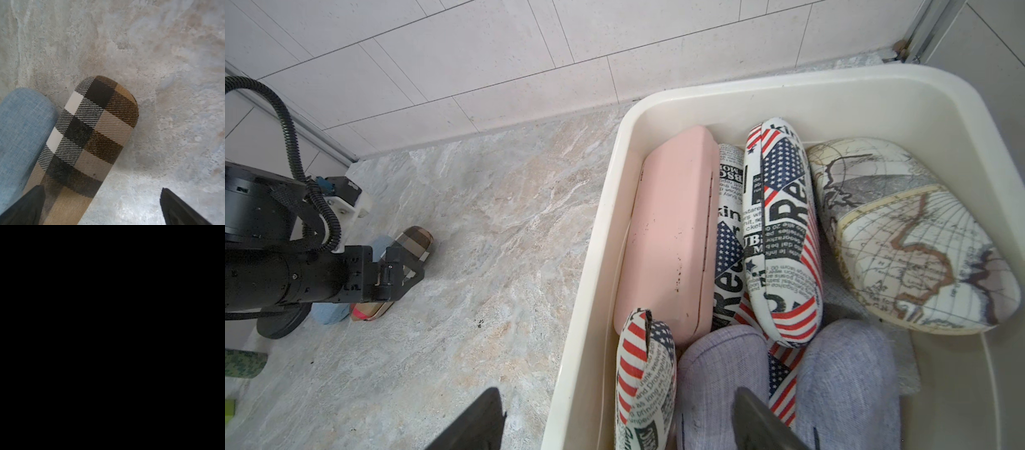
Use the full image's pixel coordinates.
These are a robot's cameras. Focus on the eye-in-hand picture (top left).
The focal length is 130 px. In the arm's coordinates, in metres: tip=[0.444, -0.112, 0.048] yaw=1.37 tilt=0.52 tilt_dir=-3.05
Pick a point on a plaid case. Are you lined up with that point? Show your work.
Plaid case: pixel (91, 136)
Going straight down, the gripper lands at: (105, 184)
Offset right in the picture ≈ -0.010 m
Offset up in the picture ≈ 0.037 m
Picture right, in the arm's axes = (cos(yaw), sin(yaw)) = (cos(1.37), sin(1.37)) = (0.199, 0.980)
Picture up, in the arm's axes = (-sin(yaw), cos(yaw)) = (-0.980, 0.199)
Move = offset right · picture right + offset up · picture up = -0.010 · (0.199, 0.980) + 0.037 · (-0.980, 0.199) = (-0.038, -0.002) m
New position = tip + move = (0.444, -0.112) + (-0.038, -0.002) = (0.406, -0.114) m
Length of the move = √((-0.038)² + (-0.002)²) = 0.038 m
Lined up (within 0.02 m)? 0.038 ≥ 0.02, so no
